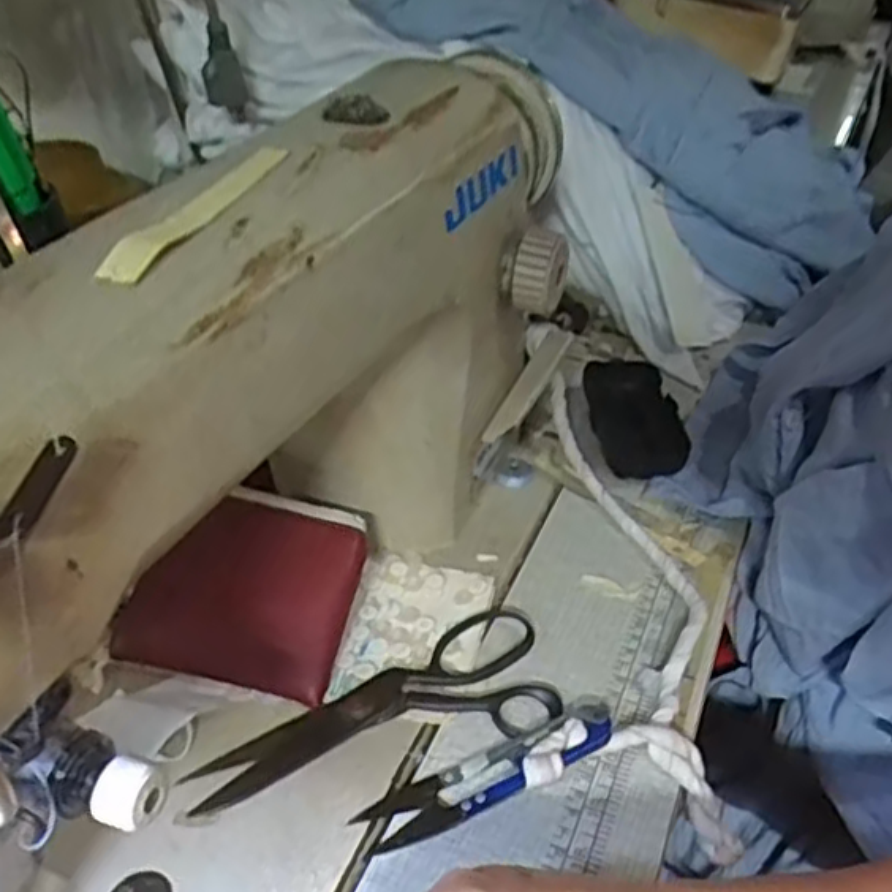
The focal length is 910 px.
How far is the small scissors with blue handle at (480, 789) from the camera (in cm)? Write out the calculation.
Edges: (350, 823), (604, 706)
Real size parallel to the image plane ≈ 12.3 cm
Apparent size = √((604 - 350)² + (823 - 706)²) = 280 px
Distance = focal length · real size / apparent size = 910 · 12.3 / 280 = 40.0 cm
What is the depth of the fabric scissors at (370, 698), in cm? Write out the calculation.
Edges: (180, 780), (533, 644)
Real size parallel to the image plane ≈ 17.6 cm
Apparent size = √((533 - 180)² + (780 - 644)²) = 378 px
Distance = focal length · real size / apparent size = 910 · 17.6 / 378 = 42.4 cm
